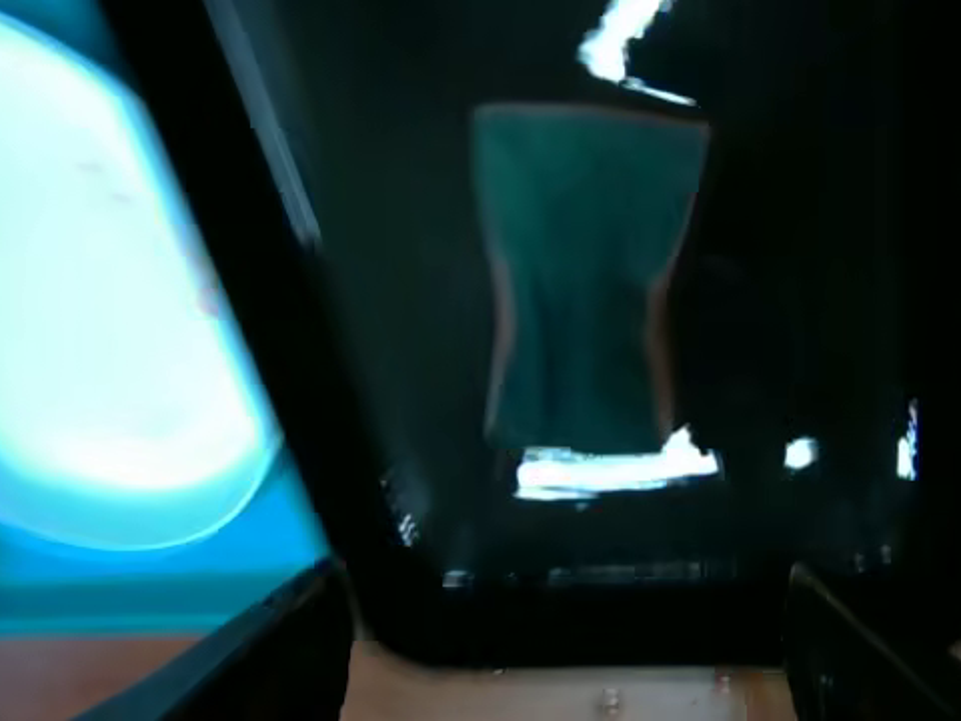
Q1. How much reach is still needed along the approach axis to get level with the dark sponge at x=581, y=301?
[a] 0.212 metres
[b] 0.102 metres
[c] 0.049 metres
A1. b

